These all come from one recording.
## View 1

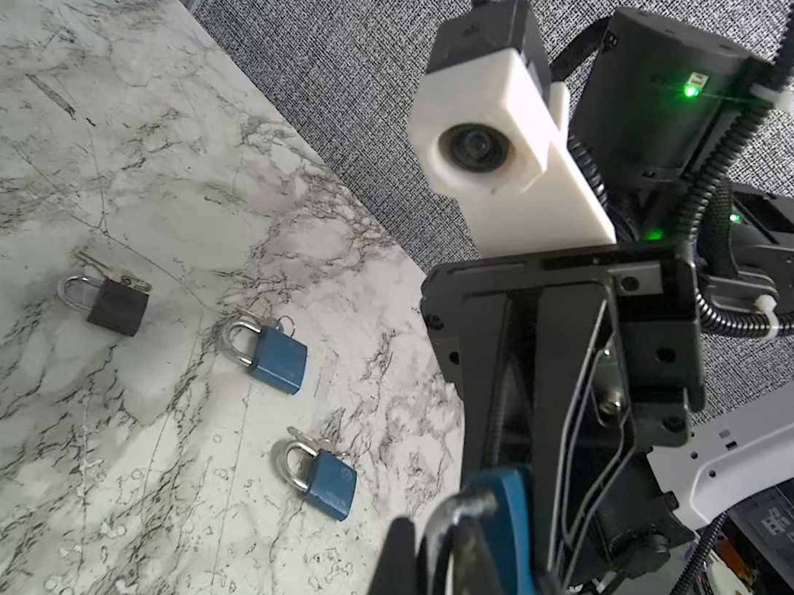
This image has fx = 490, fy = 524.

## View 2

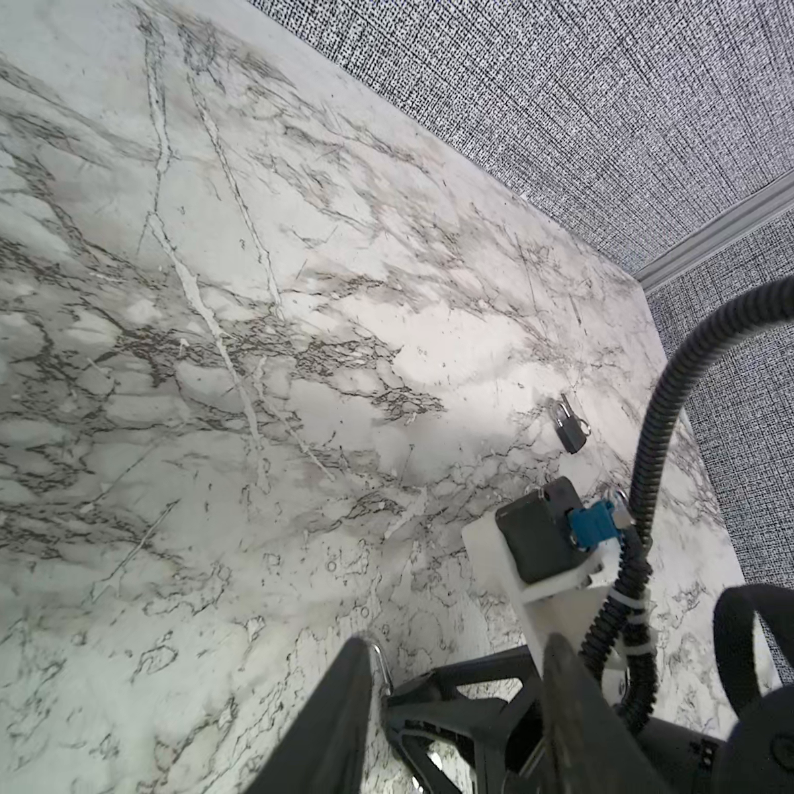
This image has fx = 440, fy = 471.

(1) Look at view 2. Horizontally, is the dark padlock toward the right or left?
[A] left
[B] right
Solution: B
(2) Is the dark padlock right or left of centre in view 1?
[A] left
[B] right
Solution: A
